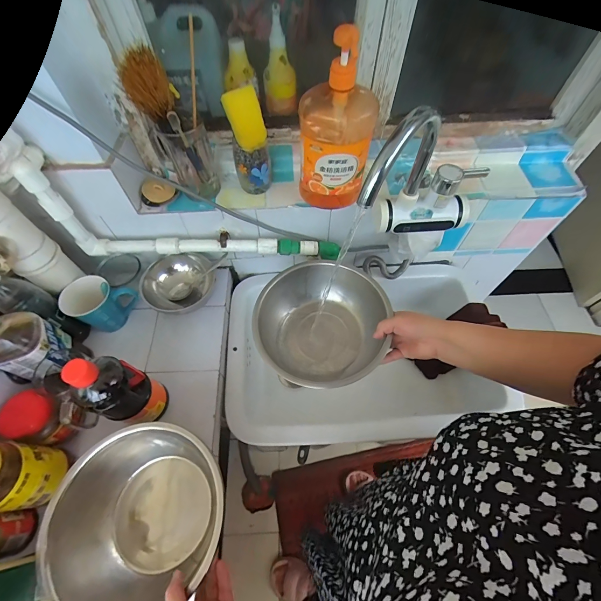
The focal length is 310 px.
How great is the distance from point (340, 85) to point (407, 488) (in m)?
0.52

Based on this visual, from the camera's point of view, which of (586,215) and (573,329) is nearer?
(586,215)

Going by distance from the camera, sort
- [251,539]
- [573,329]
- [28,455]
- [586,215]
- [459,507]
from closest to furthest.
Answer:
[459,507], [28,455], [251,539], [586,215], [573,329]

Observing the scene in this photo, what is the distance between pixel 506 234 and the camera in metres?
0.72

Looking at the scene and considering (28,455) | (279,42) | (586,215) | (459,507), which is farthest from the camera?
(586,215)

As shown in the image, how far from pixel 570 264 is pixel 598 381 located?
57.78 inches

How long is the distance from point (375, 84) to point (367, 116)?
7.35 inches

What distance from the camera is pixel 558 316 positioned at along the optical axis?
59.95 inches

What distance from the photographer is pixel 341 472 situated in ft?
3.86

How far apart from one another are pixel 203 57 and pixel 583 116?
74.9cm

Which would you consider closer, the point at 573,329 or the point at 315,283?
the point at 315,283

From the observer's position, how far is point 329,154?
1.641ft

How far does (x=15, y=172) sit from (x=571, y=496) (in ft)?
2.38

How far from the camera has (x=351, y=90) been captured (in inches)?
17.25

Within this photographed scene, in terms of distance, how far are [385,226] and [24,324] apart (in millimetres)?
636

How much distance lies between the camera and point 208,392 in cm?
60.9

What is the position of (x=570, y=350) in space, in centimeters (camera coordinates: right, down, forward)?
(33.0, 6.2, 37.5)

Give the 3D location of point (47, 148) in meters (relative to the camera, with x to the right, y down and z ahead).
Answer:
(-0.405, -0.242, 0.490)

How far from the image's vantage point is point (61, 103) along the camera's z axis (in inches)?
17.05

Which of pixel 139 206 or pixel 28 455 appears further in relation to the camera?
pixel 139 206

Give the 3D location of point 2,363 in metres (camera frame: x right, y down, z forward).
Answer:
(-0.460, 0.097, 0.473)

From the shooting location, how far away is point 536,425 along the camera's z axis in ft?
0.84

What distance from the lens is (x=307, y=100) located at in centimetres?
45.7
